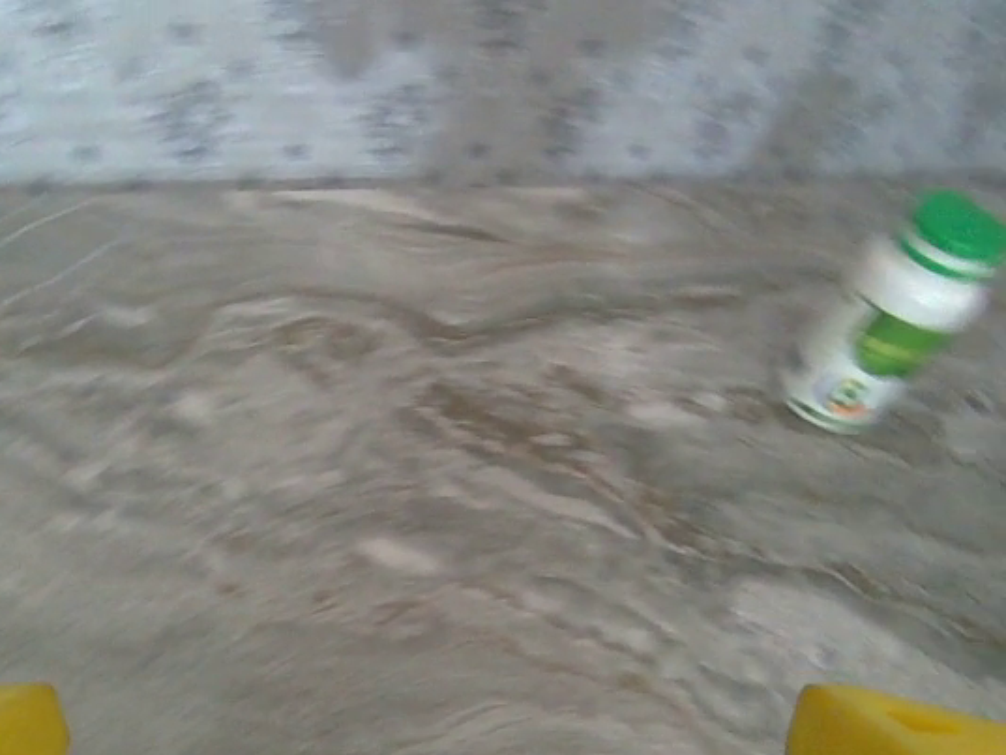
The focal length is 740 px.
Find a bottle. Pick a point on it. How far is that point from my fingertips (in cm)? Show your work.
Where the fingertips would meet: pixel (426, 727), depth ~ 9.3 cm
Bottle: pixel (894, 310), depth ~ 31.1 cm
Ahead = object depth - fingertip depth = 31.1 - 9.3 = 21.8 cm
Right of the fingertips ~ 20.4 cm
Down from the fingertips ~ -9.5 cm
Total distance = sqrt(ahead**2 + right**2 + down**2) = sqrt(21.8**2 + 20.4**2 + (-9.5)**2) = 31.3 cm
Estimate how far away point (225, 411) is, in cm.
32.0
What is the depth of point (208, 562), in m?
0.273
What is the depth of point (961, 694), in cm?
28.2
